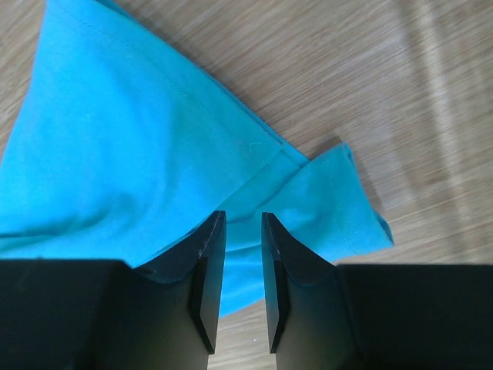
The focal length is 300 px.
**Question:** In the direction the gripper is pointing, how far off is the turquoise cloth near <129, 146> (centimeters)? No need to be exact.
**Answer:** 5 centimeters

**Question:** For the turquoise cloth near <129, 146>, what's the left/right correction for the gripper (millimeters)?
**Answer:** Left 67 millimeters

